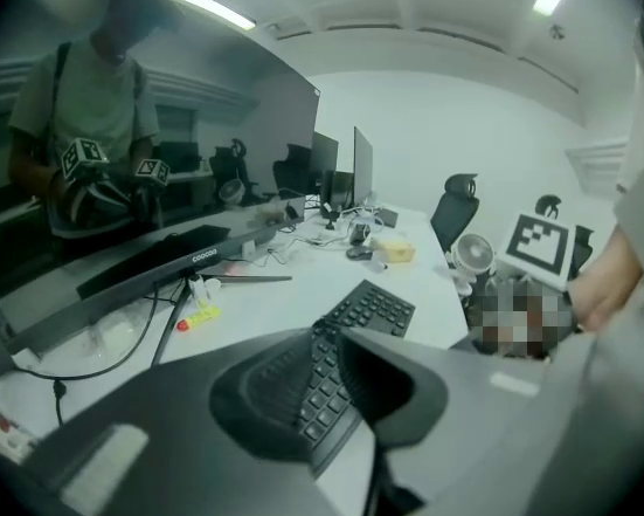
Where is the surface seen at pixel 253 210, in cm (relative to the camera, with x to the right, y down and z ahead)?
(-13.3, -9.1, 31.8)

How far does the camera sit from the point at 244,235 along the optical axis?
0.324 meters

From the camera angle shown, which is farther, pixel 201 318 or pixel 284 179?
pixel 284 179

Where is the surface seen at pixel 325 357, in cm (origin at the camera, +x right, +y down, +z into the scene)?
(0.5, 13.4, 22.2)

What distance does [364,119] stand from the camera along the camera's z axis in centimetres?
175.1

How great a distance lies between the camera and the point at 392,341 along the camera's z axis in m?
0.082

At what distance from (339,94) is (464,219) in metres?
2.136

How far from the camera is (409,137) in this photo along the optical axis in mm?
1681

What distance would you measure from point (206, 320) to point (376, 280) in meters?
0.393

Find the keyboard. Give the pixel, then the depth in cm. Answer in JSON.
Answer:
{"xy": [369, 311], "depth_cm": 30.8}

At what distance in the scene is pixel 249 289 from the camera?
36.0cm

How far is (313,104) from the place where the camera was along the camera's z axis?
0.344 meters

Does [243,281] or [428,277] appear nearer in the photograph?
[243,281]

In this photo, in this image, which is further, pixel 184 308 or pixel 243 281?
pixel 243 281

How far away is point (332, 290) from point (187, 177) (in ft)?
1.130

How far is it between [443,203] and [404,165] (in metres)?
0.990

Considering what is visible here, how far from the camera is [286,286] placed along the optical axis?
39.2 centimetres

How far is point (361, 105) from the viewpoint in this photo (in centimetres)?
168.6
